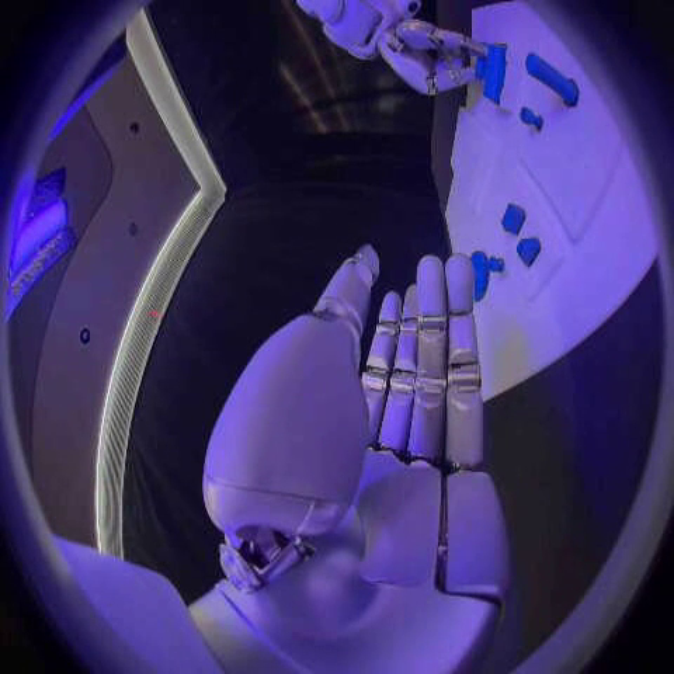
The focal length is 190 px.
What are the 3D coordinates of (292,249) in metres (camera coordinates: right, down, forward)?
(-0.252, -0.394, 0.997)

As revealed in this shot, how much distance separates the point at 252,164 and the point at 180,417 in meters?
1.752

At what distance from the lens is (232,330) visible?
90.7cm

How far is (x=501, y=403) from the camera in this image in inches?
6.21

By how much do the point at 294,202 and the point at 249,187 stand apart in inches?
29.63

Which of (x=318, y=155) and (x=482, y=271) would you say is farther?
(x=318, y=155)

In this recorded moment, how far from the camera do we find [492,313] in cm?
19.3

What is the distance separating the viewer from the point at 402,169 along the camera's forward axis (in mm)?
1066

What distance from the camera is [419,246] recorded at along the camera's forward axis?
2.713 feet

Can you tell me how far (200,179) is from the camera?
4.295 ft

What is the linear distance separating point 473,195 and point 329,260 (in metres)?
0.741

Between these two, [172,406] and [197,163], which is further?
[197,163]

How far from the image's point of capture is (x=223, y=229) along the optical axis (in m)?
1.315

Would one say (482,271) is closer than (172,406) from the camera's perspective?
Yes

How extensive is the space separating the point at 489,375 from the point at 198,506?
1.192m

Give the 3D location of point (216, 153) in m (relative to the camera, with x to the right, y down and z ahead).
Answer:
(-1.240, -1.509, 1.360)

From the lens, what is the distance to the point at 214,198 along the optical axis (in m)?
1.474
